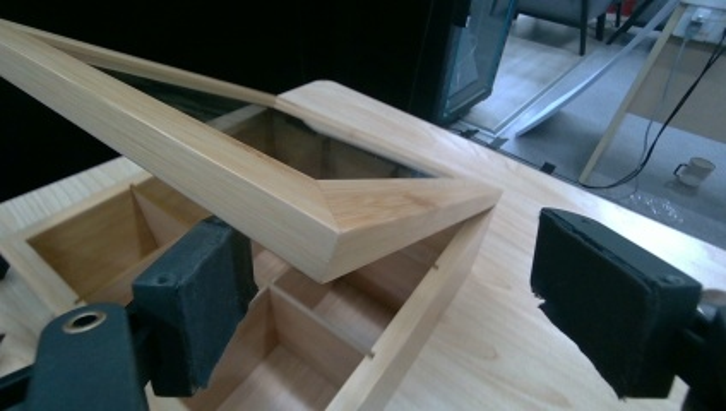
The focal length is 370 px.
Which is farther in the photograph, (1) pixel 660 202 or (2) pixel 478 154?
(1) pixel 660 202

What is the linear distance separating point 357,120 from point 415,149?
0.312 ft

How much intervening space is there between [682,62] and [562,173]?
1.800 feet

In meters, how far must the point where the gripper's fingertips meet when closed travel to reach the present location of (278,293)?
0.12

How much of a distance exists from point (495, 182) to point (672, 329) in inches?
14.38

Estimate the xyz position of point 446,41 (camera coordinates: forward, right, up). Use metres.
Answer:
(1.315, 0.297, 0.578)

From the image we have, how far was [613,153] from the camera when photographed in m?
1.70

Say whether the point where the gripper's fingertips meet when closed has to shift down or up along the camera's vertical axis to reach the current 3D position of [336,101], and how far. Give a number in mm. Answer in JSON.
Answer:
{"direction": "up", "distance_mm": 155}

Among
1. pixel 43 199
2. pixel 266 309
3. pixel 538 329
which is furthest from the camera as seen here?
pixel 43 199

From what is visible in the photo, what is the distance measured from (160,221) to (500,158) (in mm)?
367

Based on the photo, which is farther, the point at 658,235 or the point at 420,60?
the point at 420,60

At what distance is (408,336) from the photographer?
0.18 meters

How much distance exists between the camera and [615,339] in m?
0.07

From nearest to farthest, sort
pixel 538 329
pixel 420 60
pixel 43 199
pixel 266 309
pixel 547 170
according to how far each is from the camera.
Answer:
pixel 266 309
pixel 538 329
pixel 43 199
pixel 420 60
pixel 547 170

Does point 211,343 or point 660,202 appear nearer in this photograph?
point 211,343

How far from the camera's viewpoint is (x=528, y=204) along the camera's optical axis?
38.7 cm

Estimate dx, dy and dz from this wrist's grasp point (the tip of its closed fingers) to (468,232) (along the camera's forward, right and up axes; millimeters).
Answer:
(127, 59, -11)

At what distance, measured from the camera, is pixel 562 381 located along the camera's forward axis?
9.88 inches

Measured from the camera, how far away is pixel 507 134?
1772mm

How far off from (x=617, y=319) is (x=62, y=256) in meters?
0.29

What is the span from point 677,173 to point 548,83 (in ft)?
3.09

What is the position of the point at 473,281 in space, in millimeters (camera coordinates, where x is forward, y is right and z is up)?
(310, 93, -64)

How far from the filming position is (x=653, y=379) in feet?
0.21

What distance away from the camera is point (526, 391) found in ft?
0.80

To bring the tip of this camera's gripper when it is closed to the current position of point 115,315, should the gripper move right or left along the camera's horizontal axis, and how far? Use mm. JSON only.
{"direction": "left", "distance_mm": 49}

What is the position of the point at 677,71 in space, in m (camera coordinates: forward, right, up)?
(1.187, 1.011, 0.430)

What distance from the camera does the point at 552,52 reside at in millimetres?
2654
